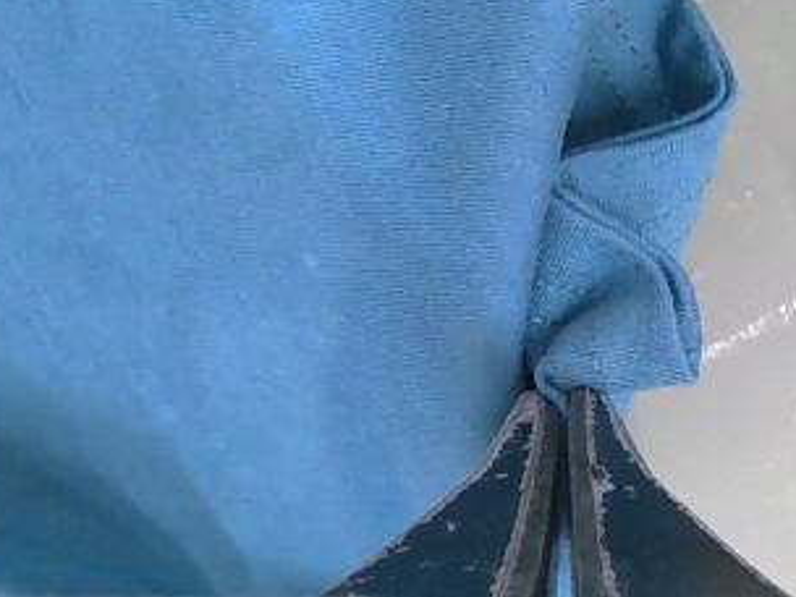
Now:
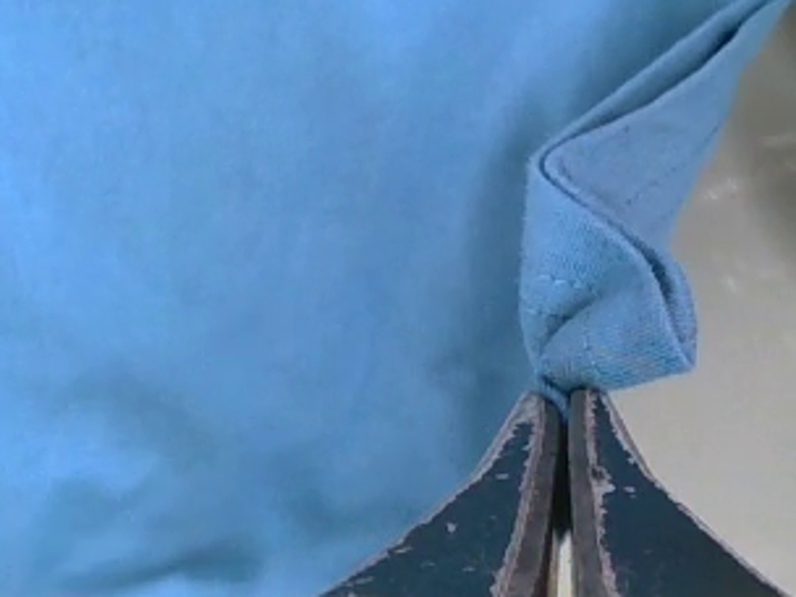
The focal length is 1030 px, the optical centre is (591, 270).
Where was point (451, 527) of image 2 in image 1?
on the gripper
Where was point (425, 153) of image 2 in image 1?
[407, 328]
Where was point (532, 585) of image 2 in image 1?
on the gripper
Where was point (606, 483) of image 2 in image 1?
on the gripper
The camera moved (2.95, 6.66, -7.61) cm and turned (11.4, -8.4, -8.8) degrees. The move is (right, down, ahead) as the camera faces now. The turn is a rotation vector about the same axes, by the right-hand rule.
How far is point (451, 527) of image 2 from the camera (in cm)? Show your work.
Match in image 1: it moves with the camera, so can't triangulate
Estimated depth ≈ 9.4 cm
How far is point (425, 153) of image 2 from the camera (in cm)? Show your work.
Match in image 1: (407, 328)
Lens distortion: small
Corrected for the turn = (407, 328) rotated by (-11.4, 8.4, 8.8) degrees = (534, 518)
Disparity in y = 518 − 153 = 365 px
Pixels from centre = 518 − 270 = 248 px
Depth = (focal length × move down − pixels from centre × move ahead) ÷ disparity = (1030 × 6.66 − 248 × (-7.61)) ÷ 365 = (6859.8 − (-1887.28)) ÷ 365 = 8747.08 ÷ 365 = 24.0 cm
